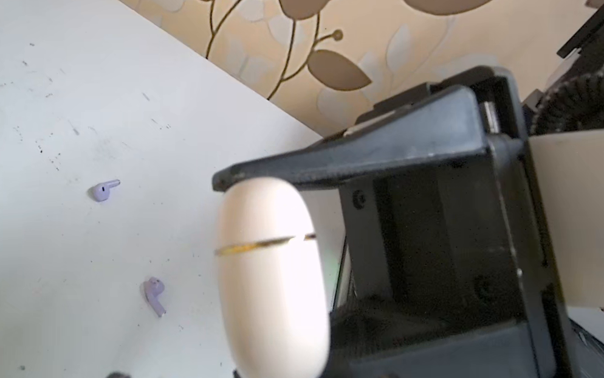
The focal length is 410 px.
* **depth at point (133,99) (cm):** 49.5
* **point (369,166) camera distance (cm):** 11.4
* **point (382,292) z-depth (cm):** 16.9
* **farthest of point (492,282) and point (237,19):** point (237,19)
